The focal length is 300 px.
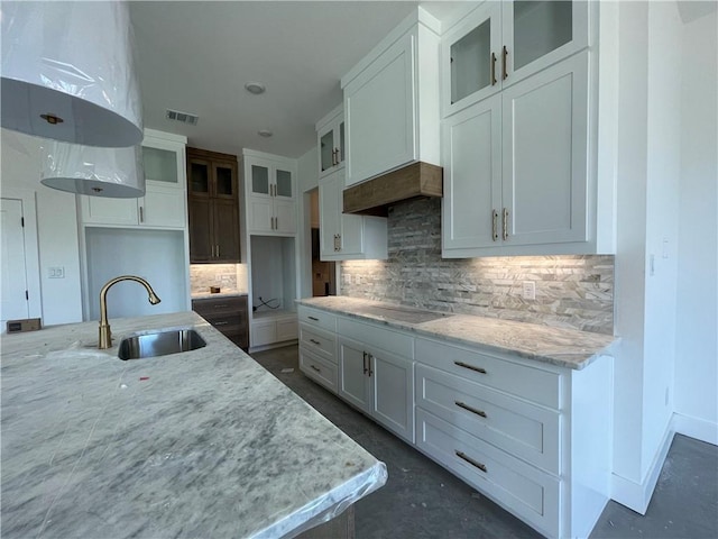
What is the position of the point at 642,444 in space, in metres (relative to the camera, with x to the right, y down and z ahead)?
(1.48, 0.91, 1.58)

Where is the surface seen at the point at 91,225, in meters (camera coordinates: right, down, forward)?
(-3.00, -0.50, 3.40)

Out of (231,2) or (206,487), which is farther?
(231,2)

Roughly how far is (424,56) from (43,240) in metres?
4.01

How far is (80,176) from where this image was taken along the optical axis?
1.27 meters

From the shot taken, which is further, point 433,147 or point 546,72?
point 433,147

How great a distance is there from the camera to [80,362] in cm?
126

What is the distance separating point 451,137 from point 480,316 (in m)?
1.28

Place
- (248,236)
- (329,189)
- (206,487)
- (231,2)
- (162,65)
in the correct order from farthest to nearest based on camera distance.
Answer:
(248,236) > (329,189) > (162,65) > (231,2) > (206,487)

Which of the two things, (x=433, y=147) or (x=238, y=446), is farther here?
(x=433, y=147)

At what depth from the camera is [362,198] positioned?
2541 mm

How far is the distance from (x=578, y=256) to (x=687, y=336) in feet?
4.44

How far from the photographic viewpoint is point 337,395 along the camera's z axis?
9.63 feet

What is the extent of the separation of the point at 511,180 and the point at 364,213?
1442 millimetres

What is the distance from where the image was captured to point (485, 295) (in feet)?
7.21

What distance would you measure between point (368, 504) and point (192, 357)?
4.17ft

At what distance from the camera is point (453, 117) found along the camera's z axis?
202 cm

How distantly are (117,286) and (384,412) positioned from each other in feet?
12.9

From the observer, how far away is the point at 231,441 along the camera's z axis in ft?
2.21

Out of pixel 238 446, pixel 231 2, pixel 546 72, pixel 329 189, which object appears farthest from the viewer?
pixel 329 189

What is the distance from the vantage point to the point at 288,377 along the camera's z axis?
3.49m

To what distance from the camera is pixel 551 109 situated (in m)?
1.55

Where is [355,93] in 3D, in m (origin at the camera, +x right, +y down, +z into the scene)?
(-0.03, -1.47, 2.53)
